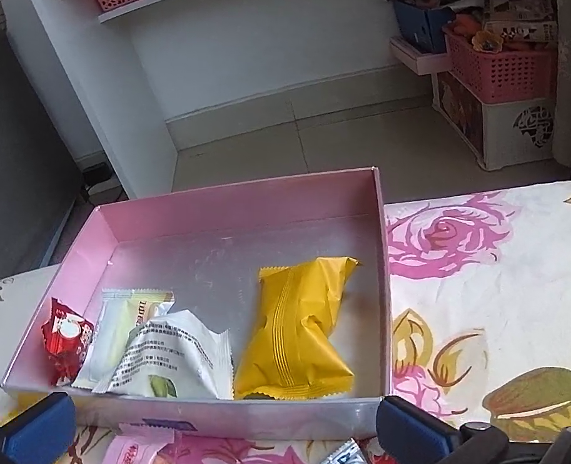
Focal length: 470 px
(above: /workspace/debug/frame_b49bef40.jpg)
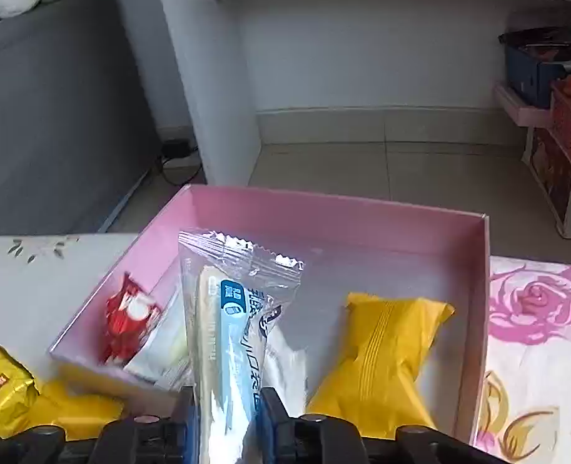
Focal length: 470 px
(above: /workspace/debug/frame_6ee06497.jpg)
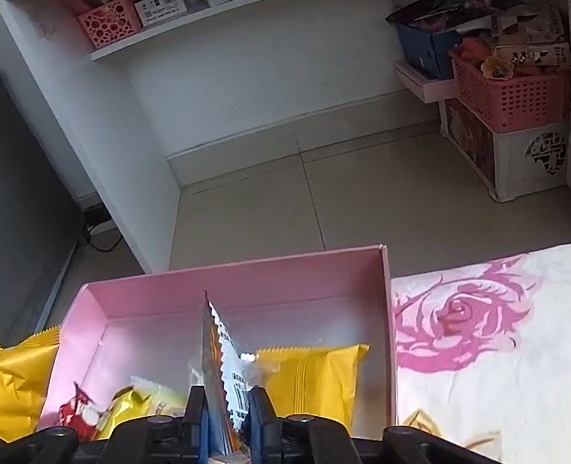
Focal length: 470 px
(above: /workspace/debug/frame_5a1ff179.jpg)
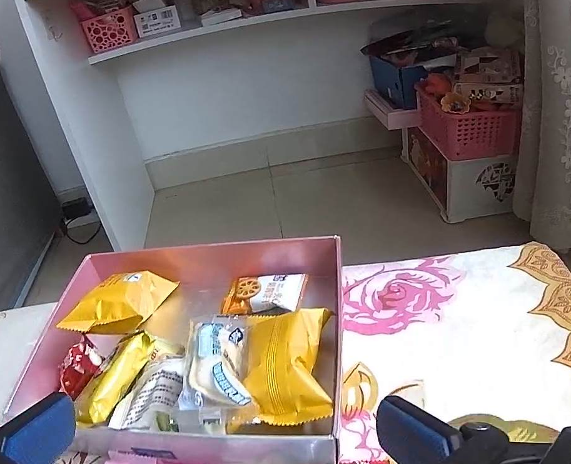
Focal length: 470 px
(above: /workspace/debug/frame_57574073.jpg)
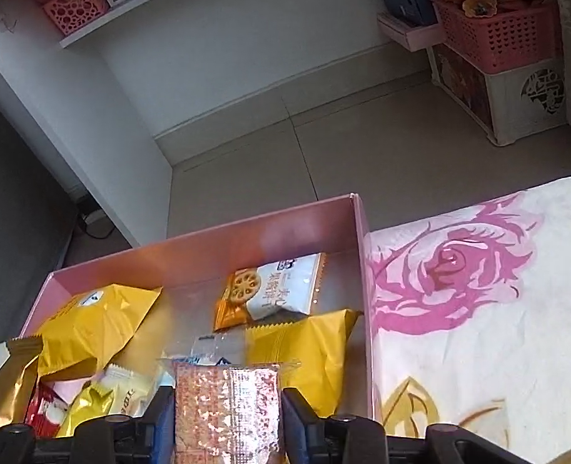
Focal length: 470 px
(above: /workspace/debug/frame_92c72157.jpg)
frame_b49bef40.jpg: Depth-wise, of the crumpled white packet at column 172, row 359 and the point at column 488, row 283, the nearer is the crumpled white packet at column 172, row 359.
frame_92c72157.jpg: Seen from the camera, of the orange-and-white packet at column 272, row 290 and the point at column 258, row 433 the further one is the orange-and-white packet at column 272, row 290.
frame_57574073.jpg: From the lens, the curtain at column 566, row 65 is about 603 millimeters away.
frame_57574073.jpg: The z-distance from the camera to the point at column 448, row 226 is 972 millimeters.
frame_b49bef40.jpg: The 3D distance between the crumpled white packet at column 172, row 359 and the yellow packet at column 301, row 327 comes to 75 millimeters.
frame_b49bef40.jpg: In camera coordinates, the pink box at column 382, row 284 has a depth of 272 millimeters.
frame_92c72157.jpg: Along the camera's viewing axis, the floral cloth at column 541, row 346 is 209 millimeters out.
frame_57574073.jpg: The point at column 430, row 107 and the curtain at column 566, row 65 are 340 millimeters apart.
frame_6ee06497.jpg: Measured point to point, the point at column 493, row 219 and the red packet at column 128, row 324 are 826 millimeters apart.
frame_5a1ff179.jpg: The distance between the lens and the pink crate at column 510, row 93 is 699 millimeters.
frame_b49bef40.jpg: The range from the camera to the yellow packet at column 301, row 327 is 236 millimeters.
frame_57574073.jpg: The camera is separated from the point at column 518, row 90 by 755 millimeters.
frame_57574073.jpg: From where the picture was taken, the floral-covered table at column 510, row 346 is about 332 millimeters away.
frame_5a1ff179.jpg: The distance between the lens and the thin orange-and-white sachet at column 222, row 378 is 125 millimeters.
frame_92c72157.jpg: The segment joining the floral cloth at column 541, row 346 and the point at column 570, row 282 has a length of 47 millimeters.
